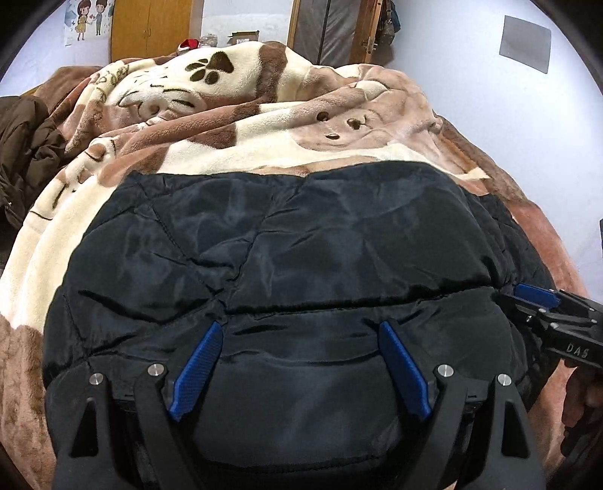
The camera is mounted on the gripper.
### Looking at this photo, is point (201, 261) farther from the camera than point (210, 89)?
No

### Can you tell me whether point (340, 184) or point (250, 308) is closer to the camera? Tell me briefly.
Looks like point (250, 308).

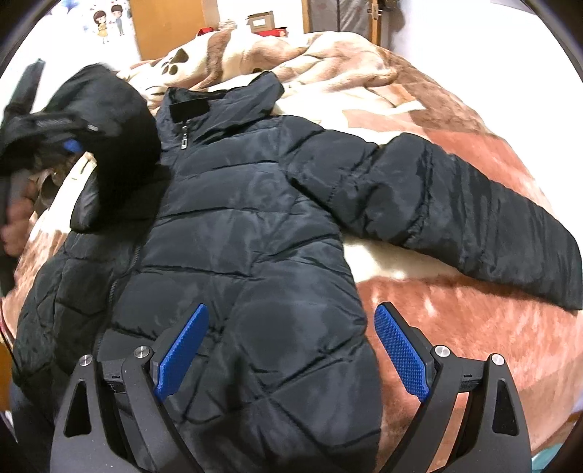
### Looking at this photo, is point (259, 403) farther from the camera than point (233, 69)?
No

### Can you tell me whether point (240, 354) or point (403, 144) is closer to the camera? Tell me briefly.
Looks like point (240, 354).

